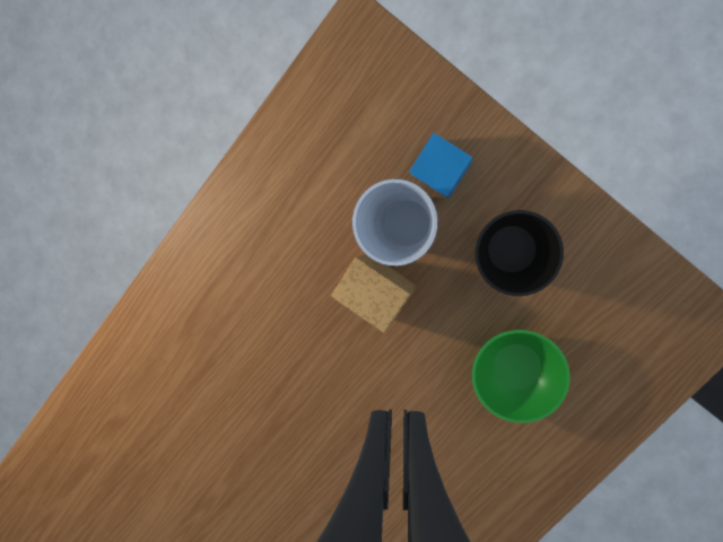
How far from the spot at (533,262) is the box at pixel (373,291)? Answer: 17.0 centimetres
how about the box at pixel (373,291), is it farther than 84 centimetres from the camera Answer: No
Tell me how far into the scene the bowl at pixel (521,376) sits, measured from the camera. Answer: 49.8 centimetres
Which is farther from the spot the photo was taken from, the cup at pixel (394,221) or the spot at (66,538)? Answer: The spot at (66,538)
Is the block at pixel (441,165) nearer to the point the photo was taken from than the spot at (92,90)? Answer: Yes
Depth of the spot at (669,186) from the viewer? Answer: 118.5 centimetres
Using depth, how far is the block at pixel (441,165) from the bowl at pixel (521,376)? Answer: 24.1 centimetres
